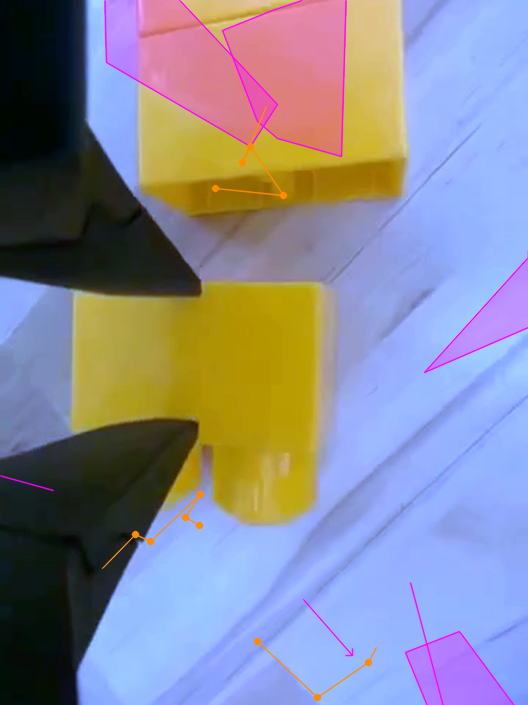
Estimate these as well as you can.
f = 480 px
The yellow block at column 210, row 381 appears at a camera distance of eleven centimetres.
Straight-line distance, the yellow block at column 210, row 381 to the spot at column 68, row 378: seven centimetres.
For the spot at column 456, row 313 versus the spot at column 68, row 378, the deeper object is the spot at column 68, row 378.
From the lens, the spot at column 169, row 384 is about eleven centimetres away.
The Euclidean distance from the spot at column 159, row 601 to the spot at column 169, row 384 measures eight centimetres.
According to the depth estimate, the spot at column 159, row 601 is fifteen centimetres from the camera.
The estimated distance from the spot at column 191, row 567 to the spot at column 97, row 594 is nine centimetres.
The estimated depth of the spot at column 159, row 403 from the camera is eleven centimetres.
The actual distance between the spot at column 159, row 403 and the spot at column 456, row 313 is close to eight centimetres.
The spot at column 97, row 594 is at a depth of six centimetres.
